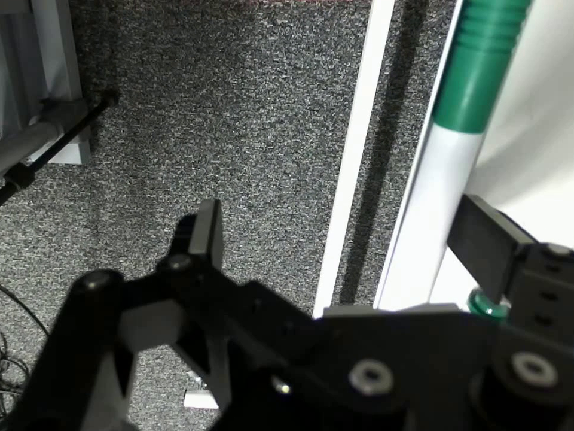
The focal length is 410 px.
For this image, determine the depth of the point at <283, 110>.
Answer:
I'd say 79.3 cm.
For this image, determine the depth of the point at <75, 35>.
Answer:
I'd say 72.7 cm.
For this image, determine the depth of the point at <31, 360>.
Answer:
I'd say 107.5 cm.
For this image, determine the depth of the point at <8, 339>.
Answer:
I'd say 104.0 cm.
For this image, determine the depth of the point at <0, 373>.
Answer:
I'd say 109.4 cm.
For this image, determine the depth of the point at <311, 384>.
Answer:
I'd say 7.5 cm.
